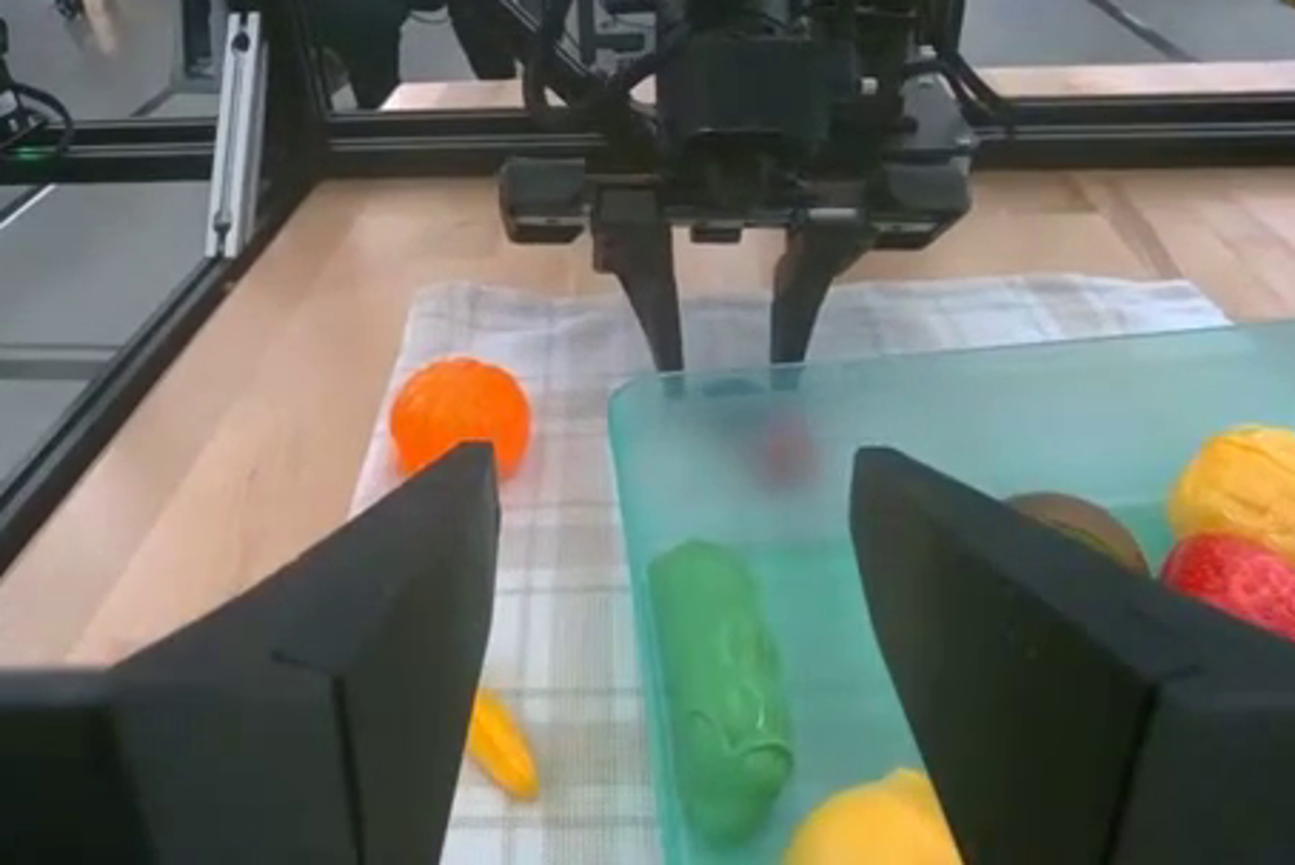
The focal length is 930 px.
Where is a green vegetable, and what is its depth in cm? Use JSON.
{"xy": [720, 658], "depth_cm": 24.7}
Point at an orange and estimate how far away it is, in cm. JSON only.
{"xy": [460, 401], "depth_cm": 33.7}
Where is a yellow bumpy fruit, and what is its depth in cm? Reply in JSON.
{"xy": [1265, 489], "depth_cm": 26.5}
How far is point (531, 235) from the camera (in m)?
0.370
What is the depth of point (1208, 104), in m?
0.573
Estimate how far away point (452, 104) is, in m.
0.700
